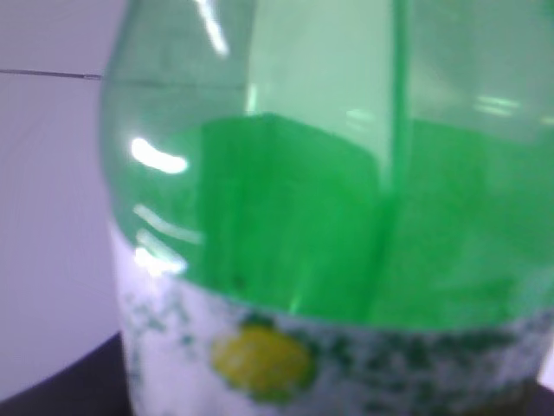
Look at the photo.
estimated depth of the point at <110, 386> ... 6.8 cm
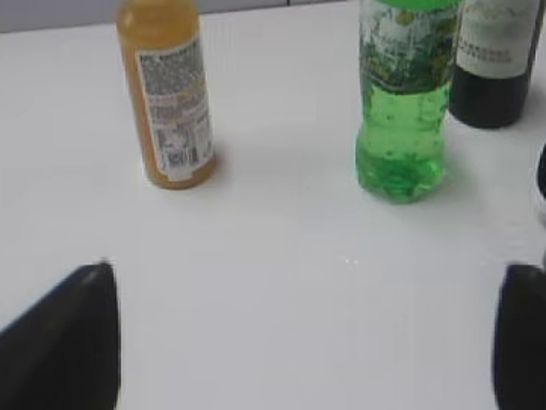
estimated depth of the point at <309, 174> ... 53.3 cm
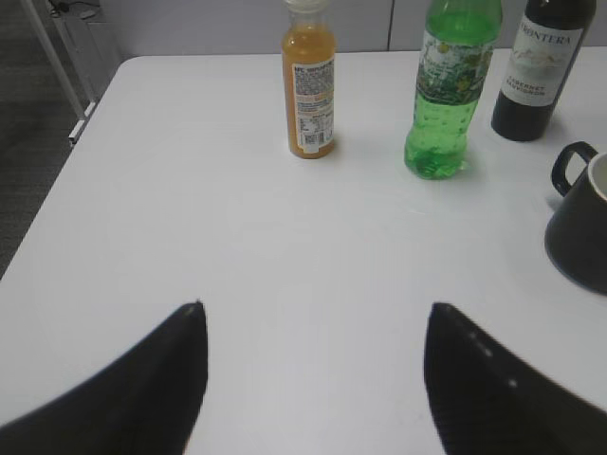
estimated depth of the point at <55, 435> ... 6.4 cm
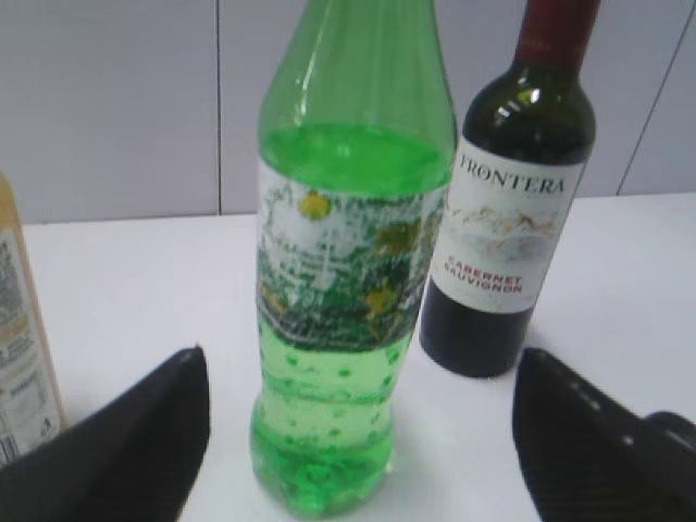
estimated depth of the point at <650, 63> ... 49.7 cm
